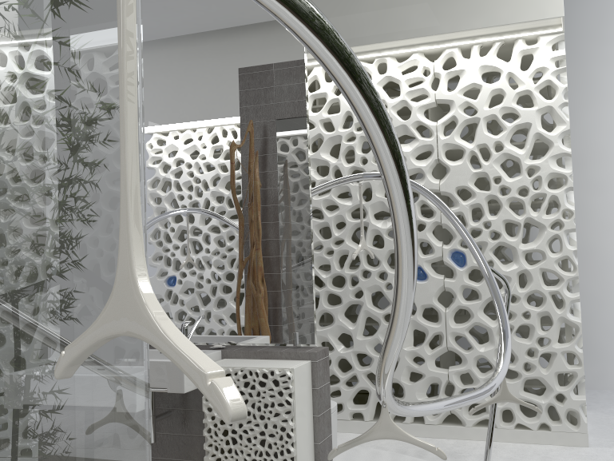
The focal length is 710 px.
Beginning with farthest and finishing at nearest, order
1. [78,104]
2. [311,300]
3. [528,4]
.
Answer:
[528,4]
[311,300]
[78,104]

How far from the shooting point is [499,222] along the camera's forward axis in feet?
18.2

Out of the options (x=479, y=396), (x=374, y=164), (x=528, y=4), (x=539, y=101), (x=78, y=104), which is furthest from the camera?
(x=374, y=164)

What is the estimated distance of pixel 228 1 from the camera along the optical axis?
3884mm

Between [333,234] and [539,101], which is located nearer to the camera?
[539,101]

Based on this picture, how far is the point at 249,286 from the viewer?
380 cm

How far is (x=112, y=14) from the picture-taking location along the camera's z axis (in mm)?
2021

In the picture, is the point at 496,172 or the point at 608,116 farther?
the point at 608,116

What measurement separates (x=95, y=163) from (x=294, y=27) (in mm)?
992

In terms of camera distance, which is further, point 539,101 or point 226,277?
point 539,101

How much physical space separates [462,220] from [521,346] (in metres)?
1.63

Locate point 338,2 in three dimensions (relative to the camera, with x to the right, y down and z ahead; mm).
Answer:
(248, -1817, 5614)

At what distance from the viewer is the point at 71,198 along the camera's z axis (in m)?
1.82

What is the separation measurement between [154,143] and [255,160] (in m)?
0.64

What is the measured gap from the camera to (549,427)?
214 inches

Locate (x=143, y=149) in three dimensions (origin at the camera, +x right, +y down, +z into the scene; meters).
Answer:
(-0.50, -0.25, 2.15)

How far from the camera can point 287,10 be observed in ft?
3.52

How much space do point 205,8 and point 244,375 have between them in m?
2.03

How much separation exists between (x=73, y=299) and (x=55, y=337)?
0.38 ft

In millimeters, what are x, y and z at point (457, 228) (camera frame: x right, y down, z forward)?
(976, -16, 4628)

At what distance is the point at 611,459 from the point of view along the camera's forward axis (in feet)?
16.3

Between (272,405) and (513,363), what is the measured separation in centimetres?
261

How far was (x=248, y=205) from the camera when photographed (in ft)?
12.5
